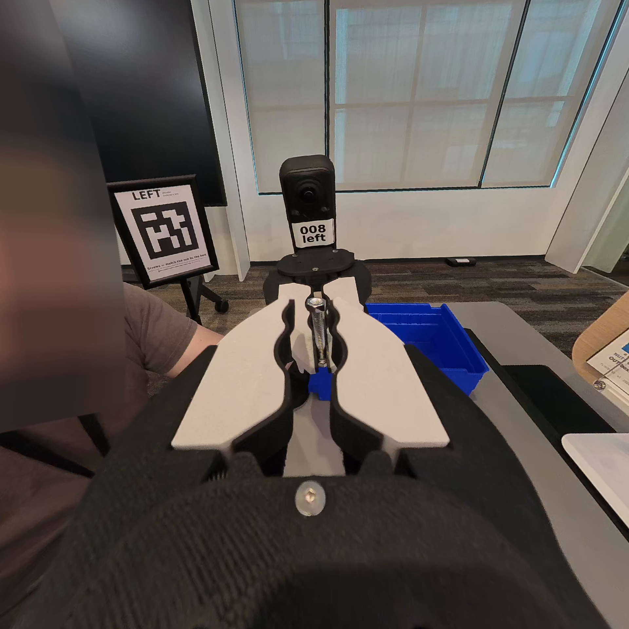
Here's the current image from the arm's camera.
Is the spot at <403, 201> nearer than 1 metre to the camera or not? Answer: nope
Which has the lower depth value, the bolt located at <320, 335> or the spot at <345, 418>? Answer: spot at <345, 418>
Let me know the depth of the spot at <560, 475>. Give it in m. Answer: 0.38
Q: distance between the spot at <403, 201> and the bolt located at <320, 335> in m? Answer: 2.97
